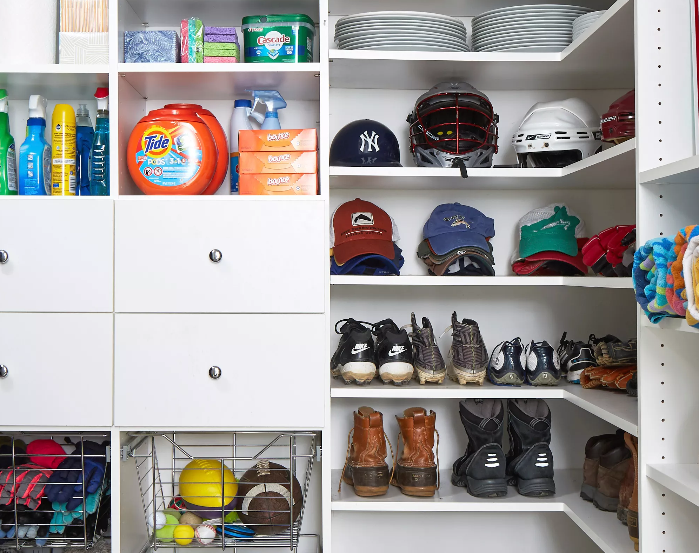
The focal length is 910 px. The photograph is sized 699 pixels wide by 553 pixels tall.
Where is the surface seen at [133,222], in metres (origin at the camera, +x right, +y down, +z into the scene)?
(-0.55, -0.13, 2.30)

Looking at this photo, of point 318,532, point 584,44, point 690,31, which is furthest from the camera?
point 318,532

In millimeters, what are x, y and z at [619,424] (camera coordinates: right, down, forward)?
(563, 310, 1897)

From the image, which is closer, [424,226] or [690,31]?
[690,31]

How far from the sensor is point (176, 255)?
2302 millimetres

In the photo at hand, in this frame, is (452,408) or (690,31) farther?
(452,408)

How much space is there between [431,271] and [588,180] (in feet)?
1.61

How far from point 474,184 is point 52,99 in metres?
1.25

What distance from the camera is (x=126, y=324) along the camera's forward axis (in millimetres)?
2292

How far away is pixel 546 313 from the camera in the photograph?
109 inches

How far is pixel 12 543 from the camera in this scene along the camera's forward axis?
95.5 inches

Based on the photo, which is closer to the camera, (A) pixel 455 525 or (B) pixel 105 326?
(B) pixel 105 326

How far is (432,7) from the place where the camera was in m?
2.67

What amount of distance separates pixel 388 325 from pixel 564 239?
53 centimetres

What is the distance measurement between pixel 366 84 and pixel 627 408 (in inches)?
48.7

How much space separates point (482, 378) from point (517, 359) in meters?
0.12

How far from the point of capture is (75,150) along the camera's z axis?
2.40m

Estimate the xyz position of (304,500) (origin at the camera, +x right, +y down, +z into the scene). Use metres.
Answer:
(-0.13, 0.66, 2.62)

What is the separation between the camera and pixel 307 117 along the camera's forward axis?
2718 millimetres

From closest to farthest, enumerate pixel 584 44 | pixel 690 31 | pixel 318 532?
pixel 690 31 < pixel 584 44 < pixel 318 532

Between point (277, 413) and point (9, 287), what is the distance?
750 millimetres

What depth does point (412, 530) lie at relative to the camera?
2689 mm

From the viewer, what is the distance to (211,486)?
2.50 m
